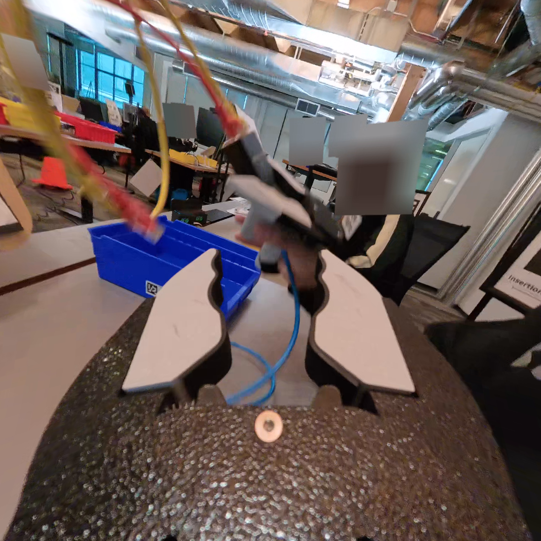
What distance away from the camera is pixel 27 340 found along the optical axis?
304 mm

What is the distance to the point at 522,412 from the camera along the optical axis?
0.704 feet

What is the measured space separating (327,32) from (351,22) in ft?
0.888

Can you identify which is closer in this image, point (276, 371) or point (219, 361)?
point (219, 361)

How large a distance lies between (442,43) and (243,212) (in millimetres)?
3461

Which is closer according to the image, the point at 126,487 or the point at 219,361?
the point at 126,487

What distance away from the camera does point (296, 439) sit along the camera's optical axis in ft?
0.155

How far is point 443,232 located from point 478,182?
3270 millimetres

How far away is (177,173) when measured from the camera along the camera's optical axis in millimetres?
3270

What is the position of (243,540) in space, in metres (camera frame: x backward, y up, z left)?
(-0.036, -0.043, 0.004)

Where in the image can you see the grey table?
[58,321]

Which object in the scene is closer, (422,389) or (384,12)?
(422,389)

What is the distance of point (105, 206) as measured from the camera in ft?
8.265

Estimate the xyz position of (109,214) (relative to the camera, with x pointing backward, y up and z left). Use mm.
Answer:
(-2544, 630, 1808)

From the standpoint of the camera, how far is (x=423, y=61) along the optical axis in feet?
9.081

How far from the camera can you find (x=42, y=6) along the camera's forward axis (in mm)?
4388

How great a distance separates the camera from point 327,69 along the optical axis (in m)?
4.515

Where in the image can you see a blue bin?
[175, 257]

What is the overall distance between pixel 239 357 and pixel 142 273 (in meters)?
0.233

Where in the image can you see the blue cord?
(297, 322)
